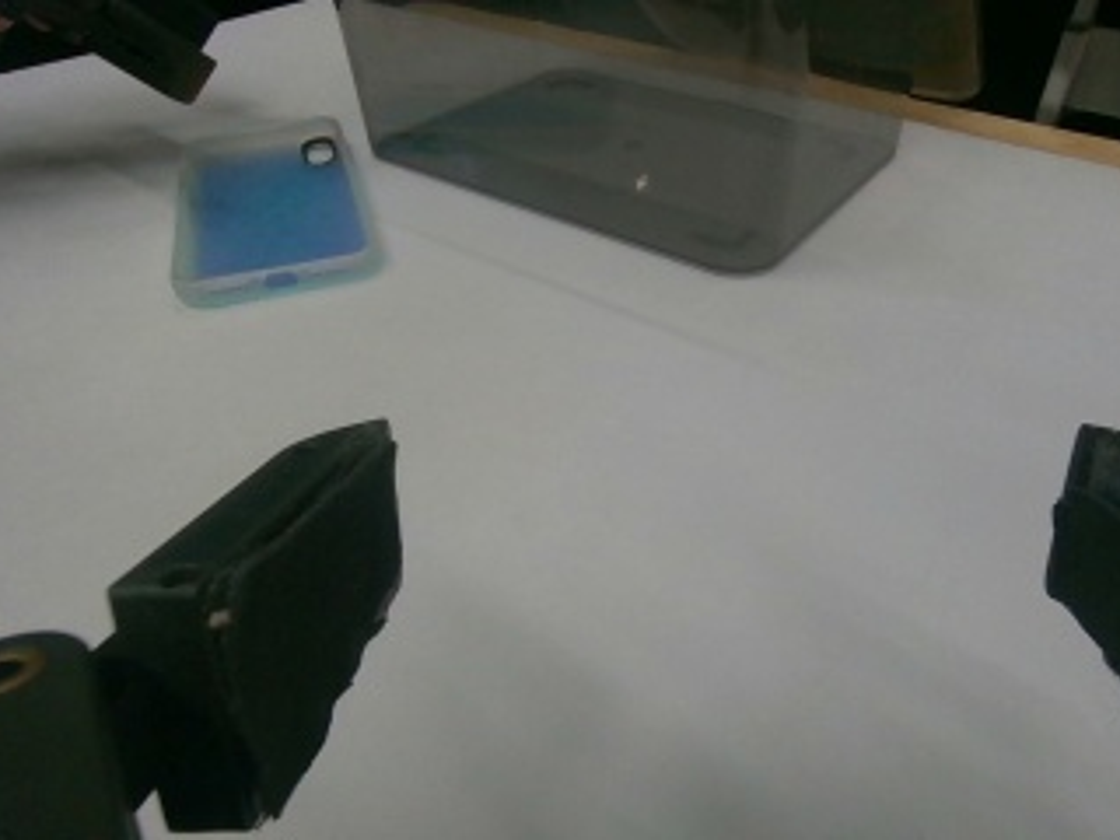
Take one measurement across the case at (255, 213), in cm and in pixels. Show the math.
Physical span ≈ 7.7 cm
Edges: (176, 229), (361, 192)
Apparent span = √((361 − 176)² + (229 − 192)²) = 189 px
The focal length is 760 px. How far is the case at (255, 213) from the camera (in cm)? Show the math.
Depth = focal length × physical span / apparent span = 760 × 7.7 / 189 = 31.0 cm
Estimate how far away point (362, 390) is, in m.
0.240
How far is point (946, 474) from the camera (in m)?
0.213
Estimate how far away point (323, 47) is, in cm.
51.5
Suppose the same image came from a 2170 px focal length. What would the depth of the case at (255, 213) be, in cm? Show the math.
Depth = focal length × physical span / apparent span = 2170 × 7.7 / 189 = 88.4 cm
